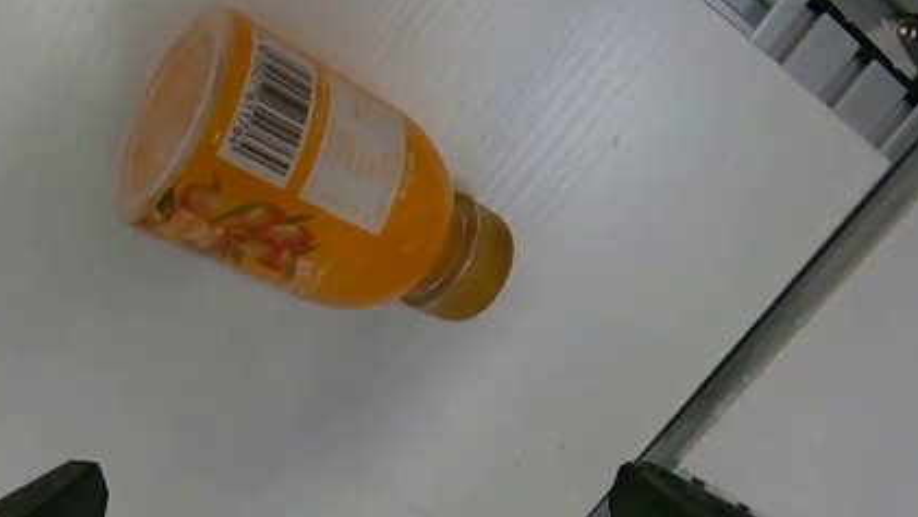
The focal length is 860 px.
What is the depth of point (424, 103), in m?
0.281
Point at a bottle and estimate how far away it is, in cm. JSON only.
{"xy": [264, 164], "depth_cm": 21.3}
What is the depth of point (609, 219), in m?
0.309
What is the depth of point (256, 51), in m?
0.214
